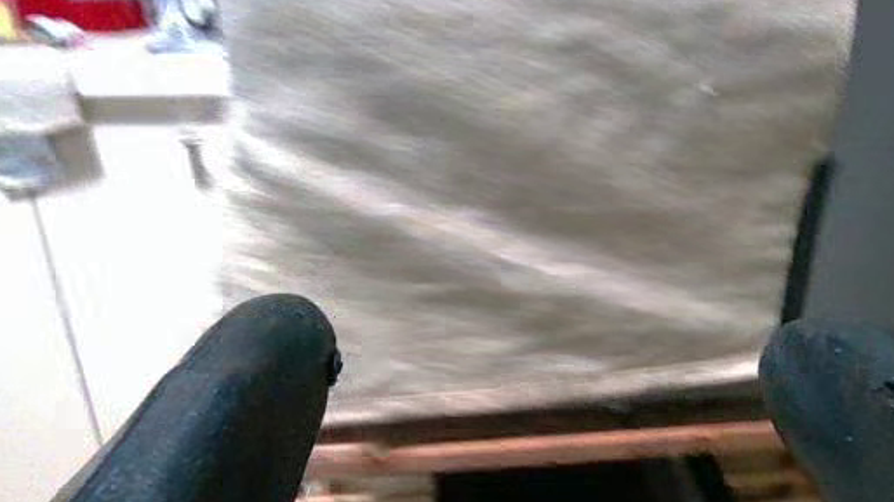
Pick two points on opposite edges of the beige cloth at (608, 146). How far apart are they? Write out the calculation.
Physical size ≈ 29.7 cm
Endpoints: (240, 146), (825, 146)
Apparent size = 825 - 240 = 585 px
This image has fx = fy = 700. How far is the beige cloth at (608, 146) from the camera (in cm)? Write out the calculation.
Depth = focal length * physical size / apparent size = 700 * 29.7 / 585 = 35.5 cm
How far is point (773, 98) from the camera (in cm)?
34.6
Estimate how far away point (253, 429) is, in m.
0.07
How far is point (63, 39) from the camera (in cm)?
87.3
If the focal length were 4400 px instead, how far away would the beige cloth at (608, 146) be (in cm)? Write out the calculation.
Depth = focal length * physical size / apparent size = 4400 * 29.7 / 585 = 223.4 cm
